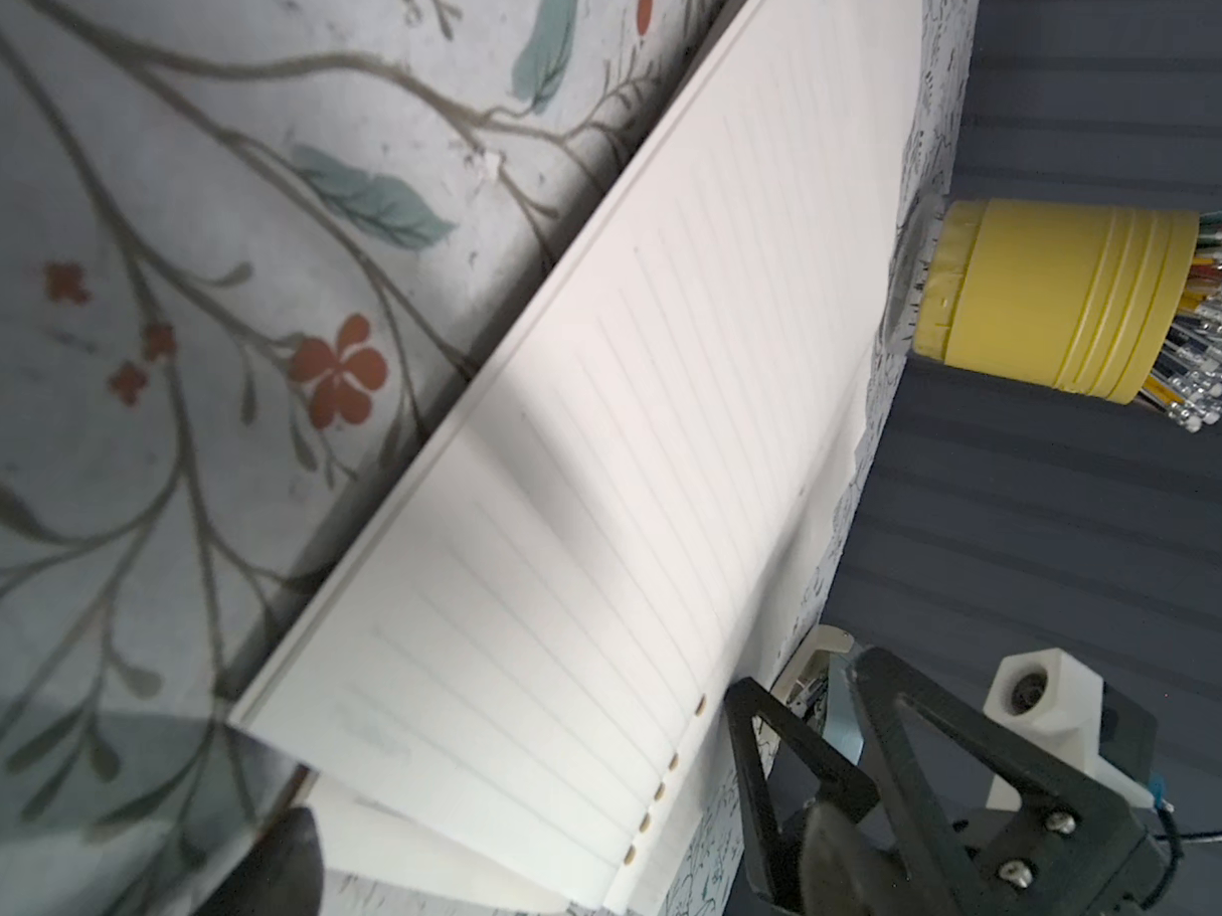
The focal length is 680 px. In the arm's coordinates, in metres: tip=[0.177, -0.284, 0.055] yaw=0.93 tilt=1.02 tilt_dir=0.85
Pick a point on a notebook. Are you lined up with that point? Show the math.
Notebook: pixel (692, 338)
Going straight down, the gripper lands at: (376, 727)
Error right in the image ≈ 0.096 m
Error up in the image ≈ 0.034 m
Image right, in the arm's axes = (cos(yaw), sin(yaw)) = (cos(0.93), sin(0.93)) = (0.598, 0.802)
Image up, in the arm's axes = (-sin(yaw), cos(yaw)) = (-0.802, 0.598)
Move = error right * image right + error up * image up = 0.096 * (0.598, 0.802) + 0.034 * (-0.802, 0.598) = (0.030, 0.097) m
Goal = tip + move = (0.177, -0.284) + (0.030, 0.097) = (0.207, -0.187) m
Length of the move = sqrt(0.030^2 + 0.097^2) = 0.102 m
Lined up (within 0.02 m)? 0.102 >= 0.02, so no
